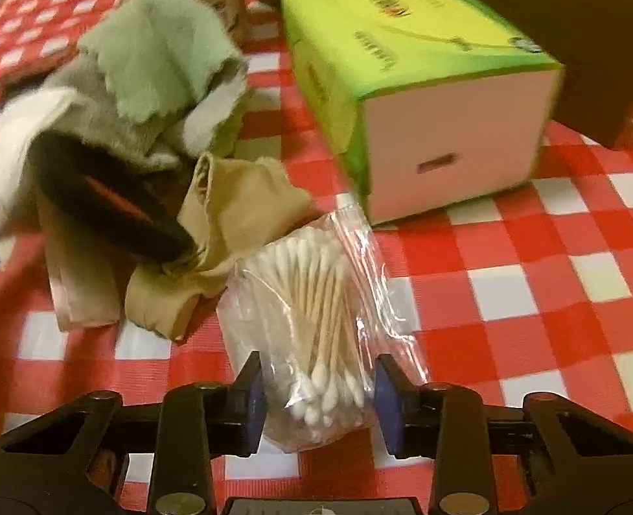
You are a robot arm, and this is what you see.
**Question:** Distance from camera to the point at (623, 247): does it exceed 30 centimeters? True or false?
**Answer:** False.

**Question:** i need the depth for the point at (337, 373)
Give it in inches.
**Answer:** Approx. 5.2 inches.

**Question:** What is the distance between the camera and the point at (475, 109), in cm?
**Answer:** Approx. 19.1 centimeters.

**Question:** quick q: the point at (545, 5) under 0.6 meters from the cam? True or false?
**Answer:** True.

